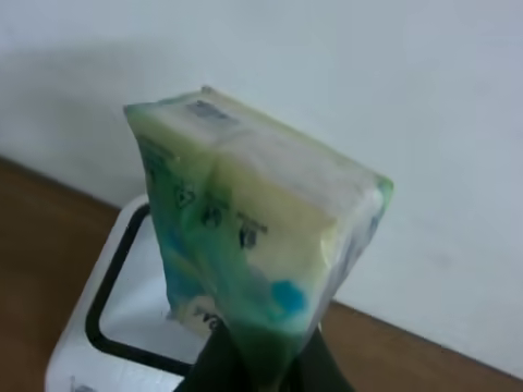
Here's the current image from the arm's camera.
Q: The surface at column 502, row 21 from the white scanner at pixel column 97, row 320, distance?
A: 9.3 inches
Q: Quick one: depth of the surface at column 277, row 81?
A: 7.5 inches
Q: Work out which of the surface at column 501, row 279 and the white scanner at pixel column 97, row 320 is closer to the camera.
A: the white scanner at pixel column 97, row 320
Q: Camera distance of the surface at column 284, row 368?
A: 2.8 inches
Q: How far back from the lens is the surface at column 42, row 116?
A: 10.0 inches
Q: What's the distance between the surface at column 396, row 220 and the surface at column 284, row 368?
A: 7.5 inches
